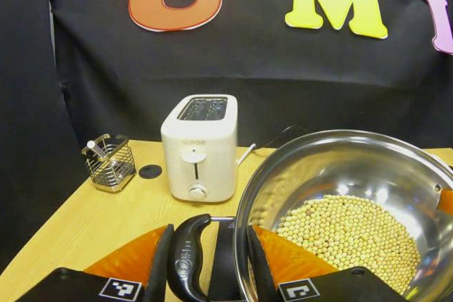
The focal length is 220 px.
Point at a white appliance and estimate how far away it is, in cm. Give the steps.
Location: (198, 130)
Opposite edges: (164, 148), (235, 148)
Size in pixels = 235 - 164 = 71 px
Actual size ~ 12.3 cm
Depth = focal length * actual size / size in pixels = 220 * 12.3 / 71 = 38.1 cm
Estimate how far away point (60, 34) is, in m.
0.568
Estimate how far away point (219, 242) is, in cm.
29.1
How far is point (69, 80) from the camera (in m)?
0.648
